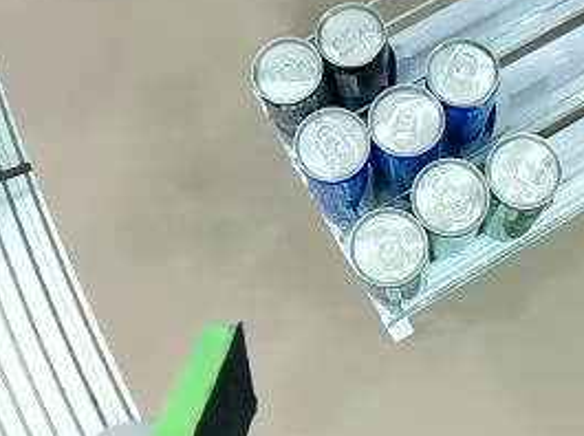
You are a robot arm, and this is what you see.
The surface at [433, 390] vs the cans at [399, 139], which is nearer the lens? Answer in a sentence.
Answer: Weighing the surface at [433, 390] against the cans at [399, 139] for camera distance, the nearer is the cans at [399, 139].
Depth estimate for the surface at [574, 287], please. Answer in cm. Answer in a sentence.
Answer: The distance between the lens and the surface at [574, 287] is 61.9cm.
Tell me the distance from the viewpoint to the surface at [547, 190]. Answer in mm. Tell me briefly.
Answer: Measured from the camera, the surface at [547, 190] is 499mm away.
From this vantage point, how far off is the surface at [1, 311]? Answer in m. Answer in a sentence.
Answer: The range from the camera to the surface at [1, 311] is 0.841m.
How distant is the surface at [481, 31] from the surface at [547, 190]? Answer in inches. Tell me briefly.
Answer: Straight-line distance, the surface at [547, 190] to the surface at [481, 31]: 8.9in.
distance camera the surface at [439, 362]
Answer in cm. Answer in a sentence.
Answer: In camera coordinates, the surface at [439, 362] has a depth of 62.7cm.
